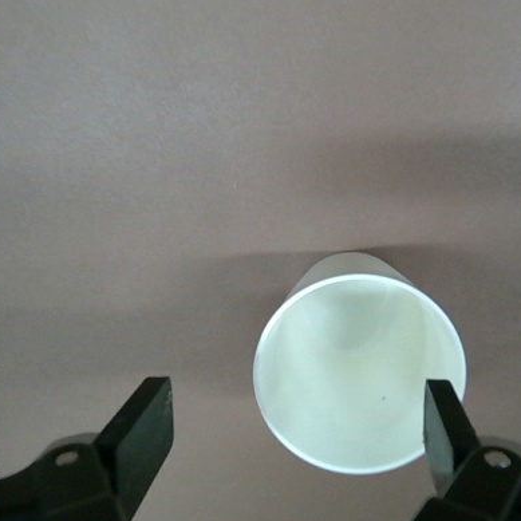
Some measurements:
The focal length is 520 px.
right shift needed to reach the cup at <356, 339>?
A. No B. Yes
B.

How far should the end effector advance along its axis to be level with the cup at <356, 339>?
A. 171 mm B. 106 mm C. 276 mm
B.

